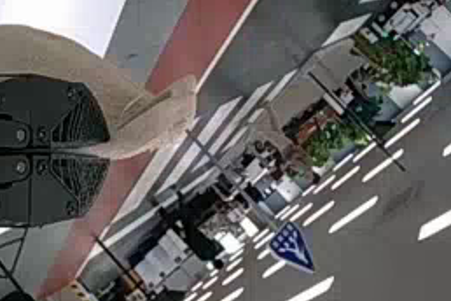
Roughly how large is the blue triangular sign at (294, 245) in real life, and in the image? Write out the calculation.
Actual size ≈ 39.9 cm
Opposite edges: (277, 234), (312, 258)
Size in the image = √((312 − 277)² + (258 − 234)²) = 42 px
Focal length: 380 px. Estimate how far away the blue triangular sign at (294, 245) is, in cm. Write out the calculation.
Depth = focal length × actual size ÷ size in the image = 380 × 39.9 ÷ 42 = 361.0 cm
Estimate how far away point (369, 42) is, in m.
8.372
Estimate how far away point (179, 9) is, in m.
2.506
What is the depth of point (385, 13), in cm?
860.5
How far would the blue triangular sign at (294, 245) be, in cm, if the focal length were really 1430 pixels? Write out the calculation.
Depth = focal length × actual size ÷ size in the image = 1430 × 39.9 ÷ 42 = 1358.5 cm
